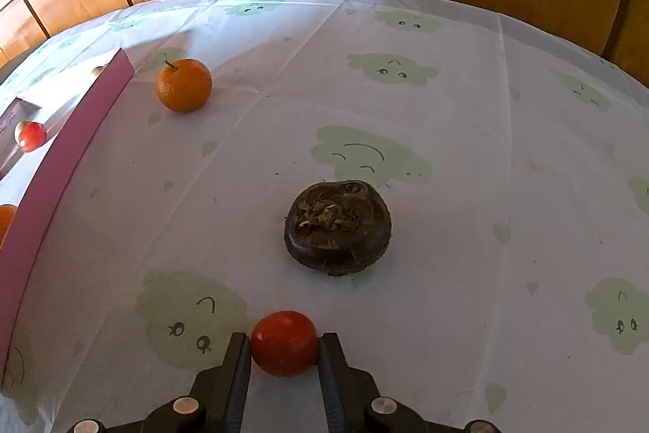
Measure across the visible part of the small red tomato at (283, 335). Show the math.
Actual size ≈ 2.5 cm
Endpoints: (281, 311), (288, 377)
Size in pixels = √((288 - 281)² + (377 - 311)²) = 66 px
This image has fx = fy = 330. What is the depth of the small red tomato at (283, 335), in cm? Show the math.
Depth = focal length × actual size / size in pixels = 330 × 2.5 / 66 = 12.5 cm
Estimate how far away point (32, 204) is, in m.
0.167
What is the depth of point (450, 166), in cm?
16.3
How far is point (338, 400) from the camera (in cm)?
8.3
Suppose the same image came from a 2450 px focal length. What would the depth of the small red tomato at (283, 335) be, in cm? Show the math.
Depth = focal length × actual size / size in pixels = 2450 × 2.5 / 66 = 92.8 cm
